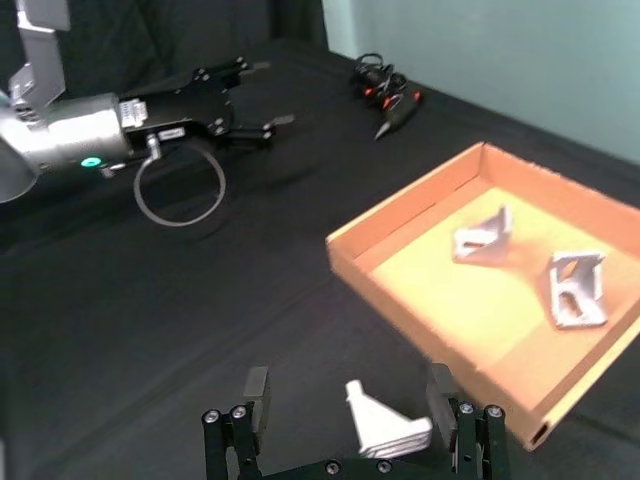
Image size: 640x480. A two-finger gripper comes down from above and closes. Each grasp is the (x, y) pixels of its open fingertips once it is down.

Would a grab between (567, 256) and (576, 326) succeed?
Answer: Yes

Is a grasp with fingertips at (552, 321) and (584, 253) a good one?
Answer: No

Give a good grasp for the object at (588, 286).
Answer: [[515, 270], [630, 301]]

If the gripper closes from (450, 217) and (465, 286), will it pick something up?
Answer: No

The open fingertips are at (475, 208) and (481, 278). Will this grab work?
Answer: Yes

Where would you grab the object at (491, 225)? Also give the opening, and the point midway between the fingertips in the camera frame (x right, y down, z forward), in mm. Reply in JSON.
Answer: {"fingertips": [[485, 209], [509, 279]], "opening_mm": 82, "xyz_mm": [152, 0, 338]}

